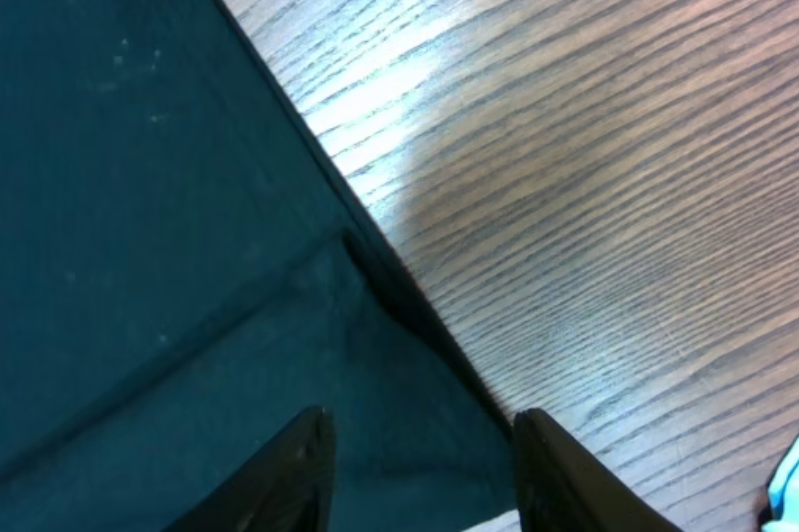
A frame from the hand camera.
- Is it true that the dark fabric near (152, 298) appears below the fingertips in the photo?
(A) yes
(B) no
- B
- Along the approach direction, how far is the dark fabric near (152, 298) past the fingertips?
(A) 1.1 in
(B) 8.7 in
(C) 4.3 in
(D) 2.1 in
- C
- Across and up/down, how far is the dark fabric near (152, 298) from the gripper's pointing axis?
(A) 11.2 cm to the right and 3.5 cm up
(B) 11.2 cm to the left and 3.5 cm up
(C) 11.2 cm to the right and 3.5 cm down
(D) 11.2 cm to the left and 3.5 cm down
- D
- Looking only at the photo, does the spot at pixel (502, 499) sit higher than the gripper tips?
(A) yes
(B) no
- B
